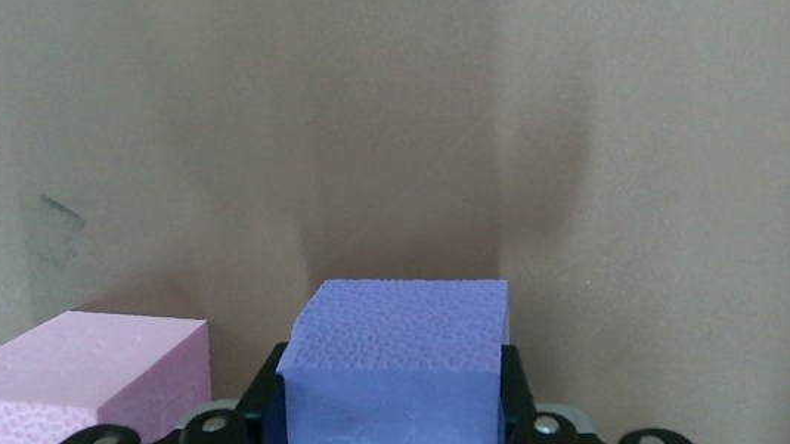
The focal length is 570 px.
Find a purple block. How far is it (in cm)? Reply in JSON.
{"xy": [389, 365], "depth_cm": 13.7}
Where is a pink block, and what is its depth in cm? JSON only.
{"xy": [83, 370], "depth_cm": 18.0}
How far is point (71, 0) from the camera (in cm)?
20.5
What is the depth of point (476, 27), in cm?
19.0
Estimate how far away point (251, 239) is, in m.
0.212
